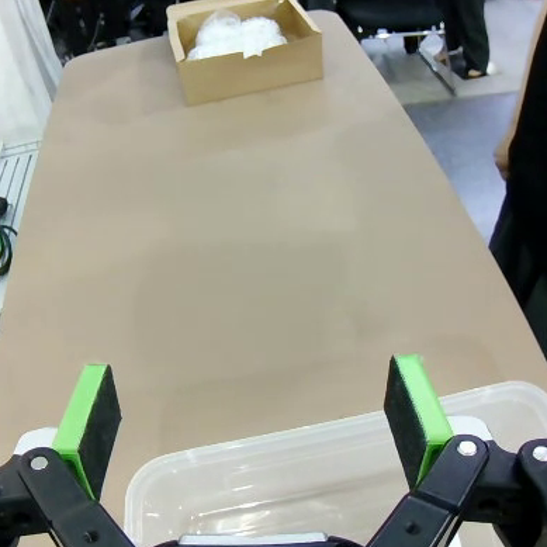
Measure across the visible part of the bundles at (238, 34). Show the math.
Physical size ≈ 14.6 cm
Endpoints: (198, 36), (282, 33)
Size in pixels = √((282 − 198)² + (36 − 33)²) = 84 px
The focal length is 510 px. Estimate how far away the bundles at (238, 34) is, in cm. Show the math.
Depth = focal length × physical size ÷ size in pixels = 510 × 14.6 ÷ 84 = 88.6 cm
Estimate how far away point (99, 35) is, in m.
2.83
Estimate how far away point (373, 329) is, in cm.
51.2
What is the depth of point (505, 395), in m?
0.34
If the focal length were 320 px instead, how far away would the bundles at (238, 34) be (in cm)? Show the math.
Depth = focal length × physical size ÷ size in pixels = 320 × 14.6 ÷ 84 = 55.6 cm
